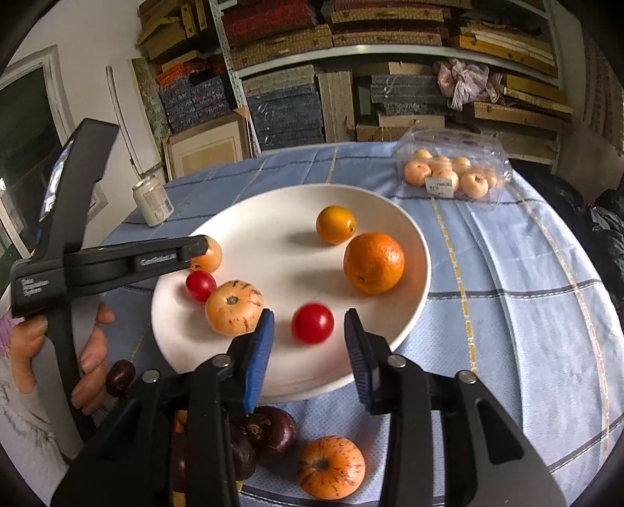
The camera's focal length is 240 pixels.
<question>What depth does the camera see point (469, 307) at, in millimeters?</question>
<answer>166 millimeters</answer>
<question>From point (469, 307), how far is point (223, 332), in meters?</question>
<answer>0.201 meters</answer>
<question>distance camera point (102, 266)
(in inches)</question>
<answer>3.4 inches</answer>
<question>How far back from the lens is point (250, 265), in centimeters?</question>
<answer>25.1 centimeters</answer>
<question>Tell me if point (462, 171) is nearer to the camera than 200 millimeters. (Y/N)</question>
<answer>N</answer>
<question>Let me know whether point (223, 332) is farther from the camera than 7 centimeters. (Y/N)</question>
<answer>Y</answer>
